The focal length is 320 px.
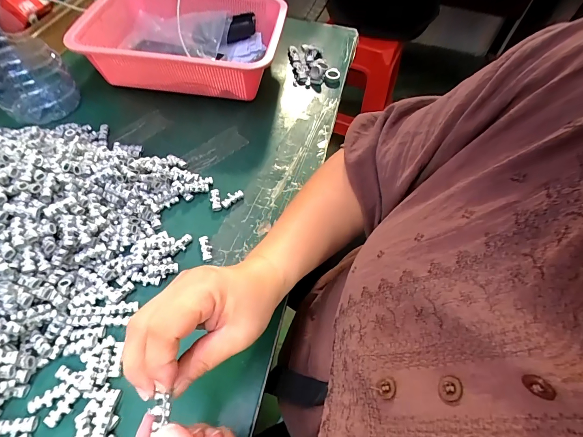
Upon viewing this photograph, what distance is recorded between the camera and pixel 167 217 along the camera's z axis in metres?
0.396

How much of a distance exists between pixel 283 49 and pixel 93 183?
1.317 ft

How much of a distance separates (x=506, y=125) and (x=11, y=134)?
0.565 meters

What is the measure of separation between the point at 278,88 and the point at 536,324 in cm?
50.2

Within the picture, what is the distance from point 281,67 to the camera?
571mm

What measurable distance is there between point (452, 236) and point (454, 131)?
0.078 metres

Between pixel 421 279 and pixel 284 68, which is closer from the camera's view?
pixel 421 279

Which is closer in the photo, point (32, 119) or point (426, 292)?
point (426, 292)

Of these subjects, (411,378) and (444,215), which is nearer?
(411,378)

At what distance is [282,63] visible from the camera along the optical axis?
0.578 metres

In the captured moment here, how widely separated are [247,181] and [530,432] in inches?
14.15

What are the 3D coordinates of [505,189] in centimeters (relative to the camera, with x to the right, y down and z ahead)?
(12.6, -1.7, 19.1)

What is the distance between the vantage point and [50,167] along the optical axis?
34.8 centimetres

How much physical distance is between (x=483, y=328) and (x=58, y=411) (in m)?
0.335

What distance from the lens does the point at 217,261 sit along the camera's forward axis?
366 mm

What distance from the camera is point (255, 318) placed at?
0.758 feet

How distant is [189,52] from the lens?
1.671ft

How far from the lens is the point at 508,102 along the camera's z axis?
205mm

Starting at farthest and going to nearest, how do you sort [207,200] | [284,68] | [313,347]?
[284,68], [207,200], [313,347]

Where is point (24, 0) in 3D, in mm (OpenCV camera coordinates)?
(-394, -322, 477)

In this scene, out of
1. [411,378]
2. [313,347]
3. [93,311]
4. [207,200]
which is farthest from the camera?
[207,200]

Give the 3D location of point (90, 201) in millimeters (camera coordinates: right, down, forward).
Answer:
(-222, -19, 356)

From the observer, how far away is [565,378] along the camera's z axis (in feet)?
0.456
